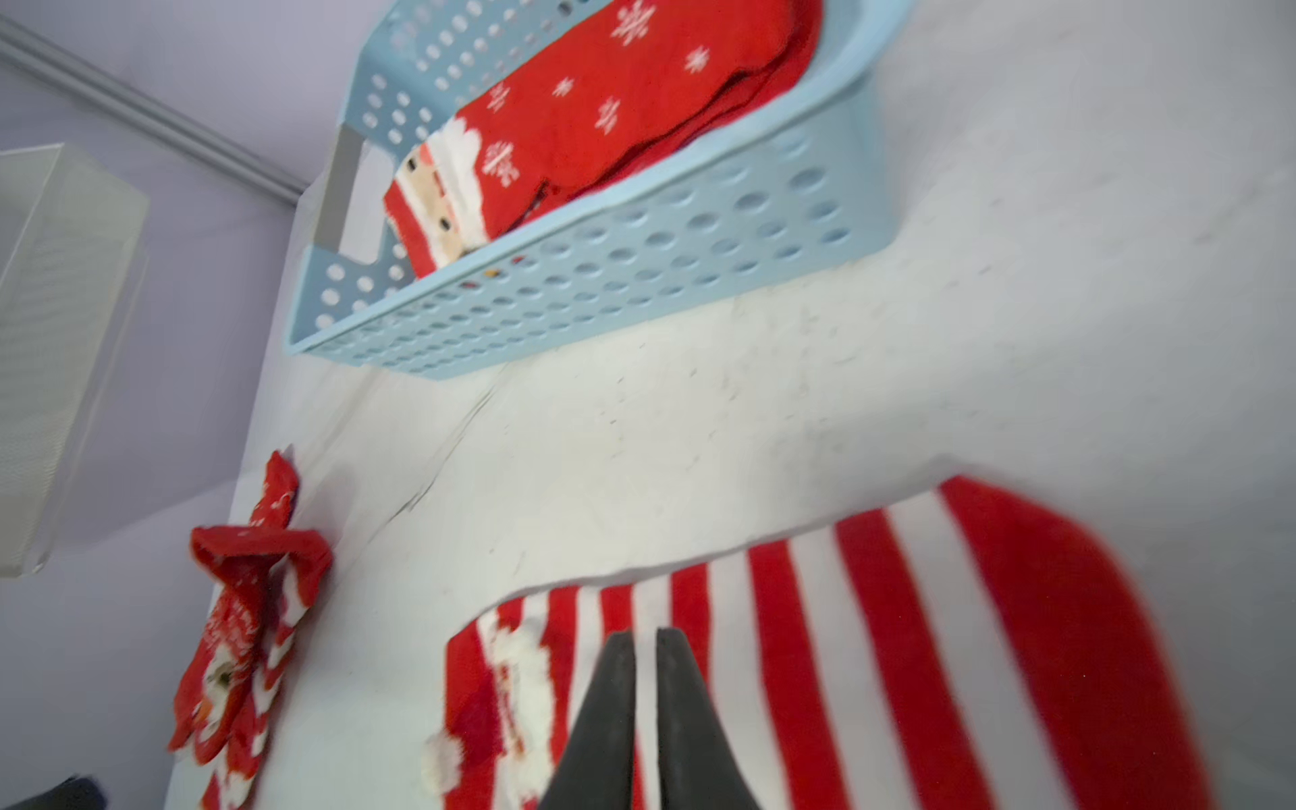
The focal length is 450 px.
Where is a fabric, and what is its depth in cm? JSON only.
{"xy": [925, 648], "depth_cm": 11.6}
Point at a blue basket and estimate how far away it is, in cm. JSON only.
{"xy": [767, 204], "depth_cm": 12.6}
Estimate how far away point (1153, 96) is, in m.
0.123
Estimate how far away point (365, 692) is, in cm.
27.3
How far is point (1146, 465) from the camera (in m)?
0.108
